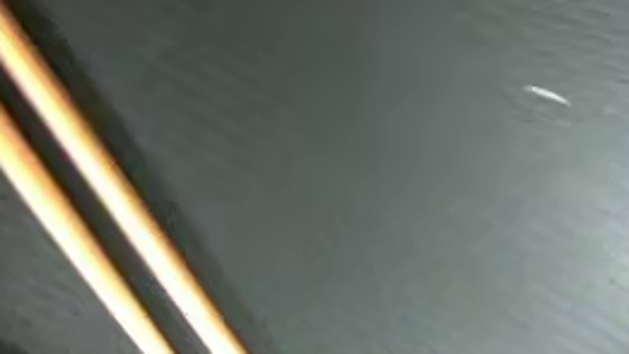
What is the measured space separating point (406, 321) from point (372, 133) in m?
0.05

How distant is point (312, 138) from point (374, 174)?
0.02 m

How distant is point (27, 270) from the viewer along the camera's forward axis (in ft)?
0.65

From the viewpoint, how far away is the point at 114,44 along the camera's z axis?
0.18 metres

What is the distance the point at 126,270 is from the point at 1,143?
0.04 m

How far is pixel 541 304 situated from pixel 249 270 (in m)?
0.08

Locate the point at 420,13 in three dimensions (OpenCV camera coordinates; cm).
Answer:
(2.5, -3.9, 18.7)

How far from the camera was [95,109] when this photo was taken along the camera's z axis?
18.8cm

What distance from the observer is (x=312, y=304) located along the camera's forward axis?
20.7 cm

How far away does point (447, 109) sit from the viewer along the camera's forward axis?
195mm

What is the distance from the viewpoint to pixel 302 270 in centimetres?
20.4

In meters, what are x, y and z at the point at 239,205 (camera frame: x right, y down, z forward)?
(-0.019, 0.007, 0.198)

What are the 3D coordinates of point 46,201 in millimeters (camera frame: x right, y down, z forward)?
(-66, 6, 191)

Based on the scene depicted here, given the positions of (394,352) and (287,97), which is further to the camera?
(394,352)

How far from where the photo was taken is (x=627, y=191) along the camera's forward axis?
20.5 centimetres

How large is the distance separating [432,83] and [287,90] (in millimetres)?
35

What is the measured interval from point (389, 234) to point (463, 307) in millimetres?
30

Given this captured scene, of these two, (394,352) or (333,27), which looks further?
(394,352)

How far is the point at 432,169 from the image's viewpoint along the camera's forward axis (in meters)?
0.20

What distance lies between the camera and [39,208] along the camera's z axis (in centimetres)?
19.1

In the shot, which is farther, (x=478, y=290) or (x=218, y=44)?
(x=478, y=290)
